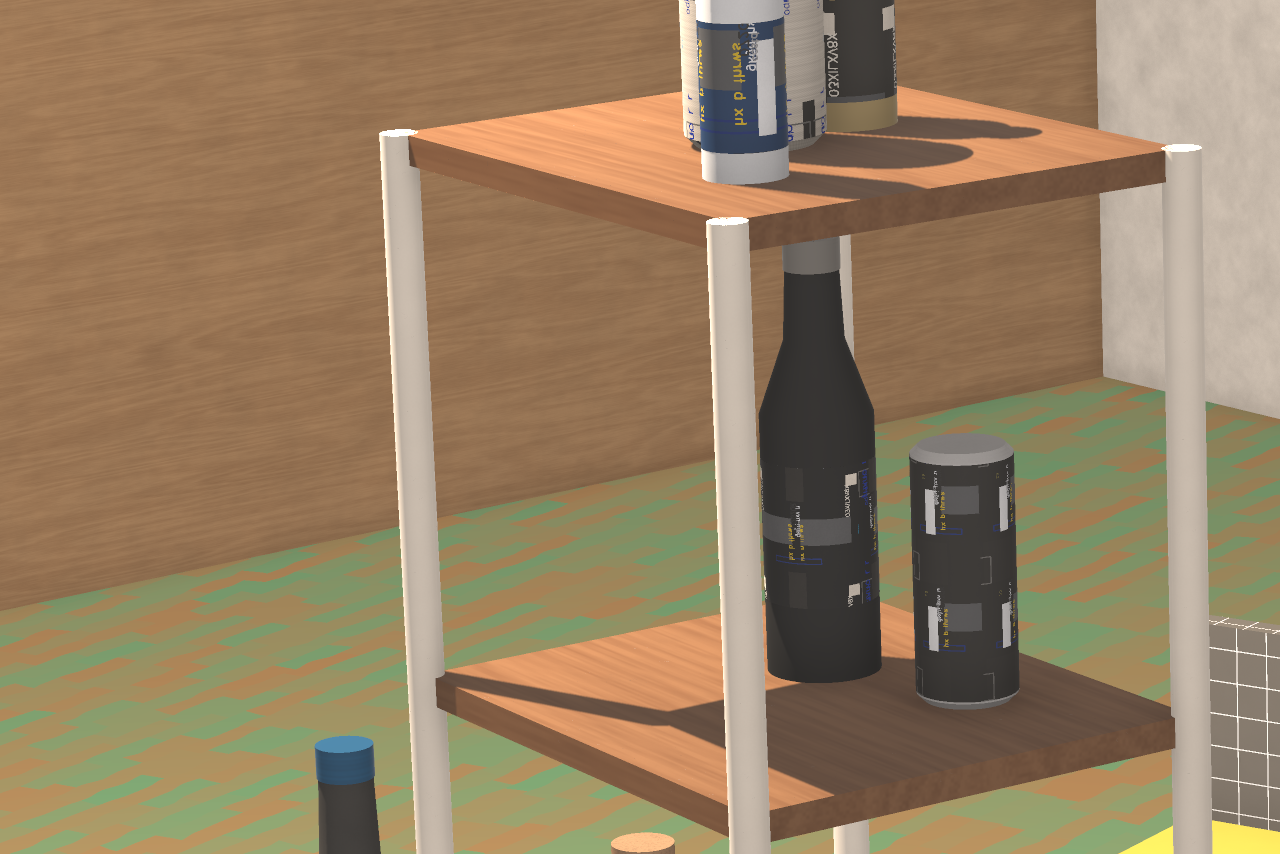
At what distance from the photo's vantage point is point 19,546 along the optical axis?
6.599 meters

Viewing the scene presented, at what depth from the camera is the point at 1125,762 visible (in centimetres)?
580.2

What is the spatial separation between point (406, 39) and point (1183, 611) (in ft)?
13.797

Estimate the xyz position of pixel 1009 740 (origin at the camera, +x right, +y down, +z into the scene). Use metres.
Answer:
(0.184, 0.156, 2.676)

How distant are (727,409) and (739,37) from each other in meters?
0.188

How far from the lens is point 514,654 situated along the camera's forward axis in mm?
6316

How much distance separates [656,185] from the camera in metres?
2.599

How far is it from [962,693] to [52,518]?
3996 millimetres

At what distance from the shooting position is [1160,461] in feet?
23.309

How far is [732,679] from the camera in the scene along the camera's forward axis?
100.35 inches

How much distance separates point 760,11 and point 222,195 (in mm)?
4154

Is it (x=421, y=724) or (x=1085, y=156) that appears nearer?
(x=1085, y=156)

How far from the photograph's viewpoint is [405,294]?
2776 millimetres

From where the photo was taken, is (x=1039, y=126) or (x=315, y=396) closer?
(x=1039, y=126)

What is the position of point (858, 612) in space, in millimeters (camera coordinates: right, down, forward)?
(113, 96, 2785)

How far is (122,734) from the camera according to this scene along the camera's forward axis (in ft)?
19.873

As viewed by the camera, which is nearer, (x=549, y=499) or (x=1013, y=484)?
(x=1013, y=484)
